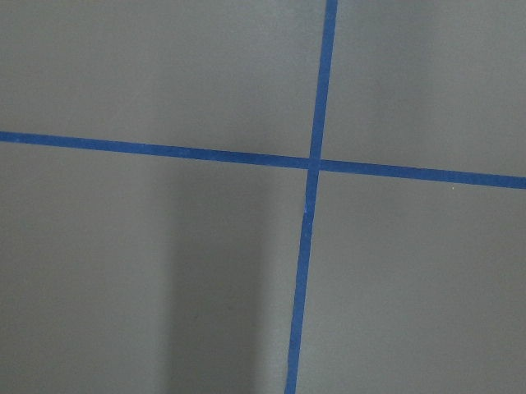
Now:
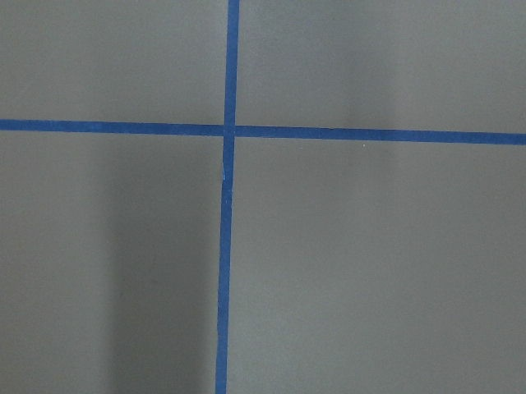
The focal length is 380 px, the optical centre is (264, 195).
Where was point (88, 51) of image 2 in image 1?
[182, 79]
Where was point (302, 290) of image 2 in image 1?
[376, 330]
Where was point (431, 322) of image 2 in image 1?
[509, 375]
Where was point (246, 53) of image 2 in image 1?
[336, 89]
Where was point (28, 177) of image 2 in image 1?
[117, 196]
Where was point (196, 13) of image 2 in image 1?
[290, 47]
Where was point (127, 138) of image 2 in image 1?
[213, 165]
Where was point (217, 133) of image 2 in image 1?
[302, 166]
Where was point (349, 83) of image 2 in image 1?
[440, 124]
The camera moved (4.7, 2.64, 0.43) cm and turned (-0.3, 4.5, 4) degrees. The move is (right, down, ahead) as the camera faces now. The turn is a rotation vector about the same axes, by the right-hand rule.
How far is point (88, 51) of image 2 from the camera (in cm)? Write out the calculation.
Match in image 1: (182, 79)
Lens distortion: small
With the camera's turn undone = (182, 79) rotated by (0.3, -4.5, -4) degrees = (142, 82)
Disparity in x = 142 − 88 = 54 px
Pixels from centre = 142 − 264 = -122 px
Depth = (focal length × move right − pixels from centre × move ahead) / disparity = (380 × 4.7 − (-122) × 0.43) / 54 = (1786 − (-52.46)) / 54 = 1838.46 / 54 = 34.0 cm
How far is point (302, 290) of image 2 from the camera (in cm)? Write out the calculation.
Match in image 1: (376, 330)
Lens distortion: small
With the camera's turn undone = (376, 330) rotated by (0.3, -4.5, -4) degrees = (353, 318)
Disparity in x = 353 − 302 = 51 px
Pixels from centre = 353 − 264 = 89 px
Depth = (focal length × move right − pixels from centre × move ahead) / disparity = (380 × 4.7 − 89 × 0.43) / 51 = (1786 − 38.27) / 51 = 1747.73 / 51 = 34.3 cm
